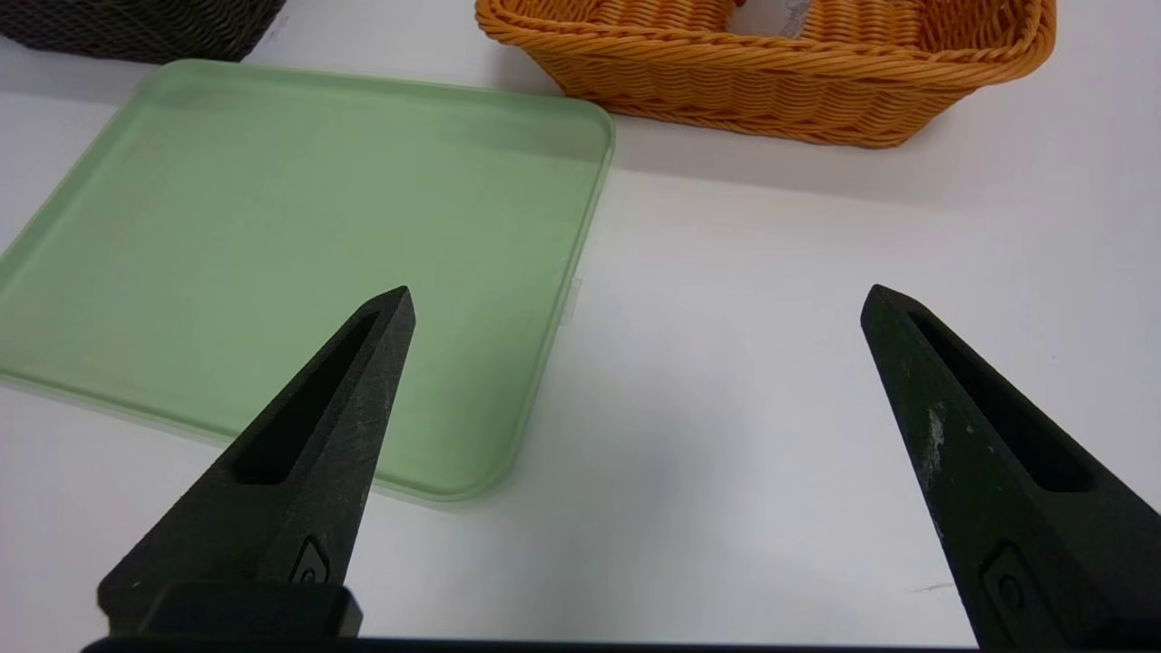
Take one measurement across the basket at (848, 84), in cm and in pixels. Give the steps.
Real size: about 25.1 cm
Opposite edges: (549, 73), (1028, 73)
Size in pixels = 1028 - 549 = 479 px
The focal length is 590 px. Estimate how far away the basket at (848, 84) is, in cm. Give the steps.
Distance from the camera = focal length * real size / size in pixels = 590 * 25.1 / 479 = 30.9 cm
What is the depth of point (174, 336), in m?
0.356
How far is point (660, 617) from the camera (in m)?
0.262
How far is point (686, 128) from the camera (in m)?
0.393
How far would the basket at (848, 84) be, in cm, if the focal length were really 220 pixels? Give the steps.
Distance from the camera = focal length * real size / size in pixels = 220 * 25.1 / 479 = 11.5 cm
